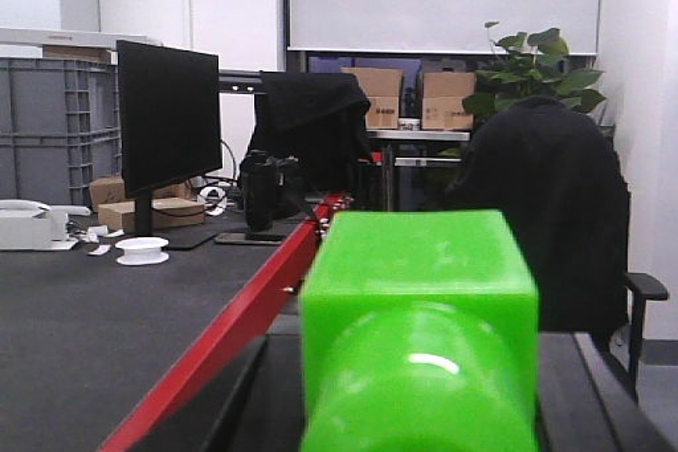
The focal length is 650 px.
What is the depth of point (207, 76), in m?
1.772
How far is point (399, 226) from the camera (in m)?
0.111
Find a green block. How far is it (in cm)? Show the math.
Pixel: (417, 289)
Edges: (303, 375), (536, 375)
Size in the image = 536 − 303 = 233 px
True size ≈ 3.1 cm
Distance from the camera = focal length × true size ÷ size in the image = 650 × 3.1 ÷ 233 = 8.6 cm
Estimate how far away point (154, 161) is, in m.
1.476
